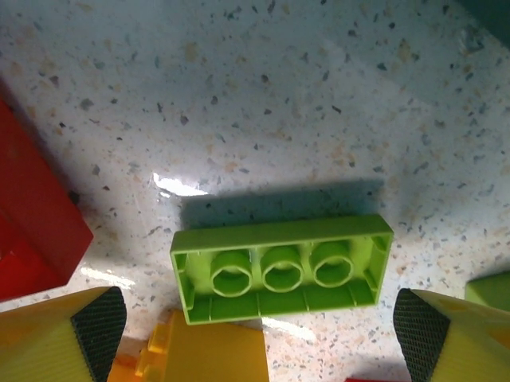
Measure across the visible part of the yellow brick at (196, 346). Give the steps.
Physical span ≈ 4.4 cm
Edge pixels: (147, 346), (264, 346)
Apparent span = 264 - 147 = 117 px
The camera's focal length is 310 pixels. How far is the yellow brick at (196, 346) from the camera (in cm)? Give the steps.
Distance = focal length * physical span / apparent span = 310 * 4.4 / 117 = 11.7 cm
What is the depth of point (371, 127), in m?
0.087
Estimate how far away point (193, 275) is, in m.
0.102
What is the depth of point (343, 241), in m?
0.099
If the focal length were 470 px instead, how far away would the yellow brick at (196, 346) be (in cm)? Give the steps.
Distance = focal length * physical span / apparent span = 470 * 4.4 / 117 = 17.7 cm
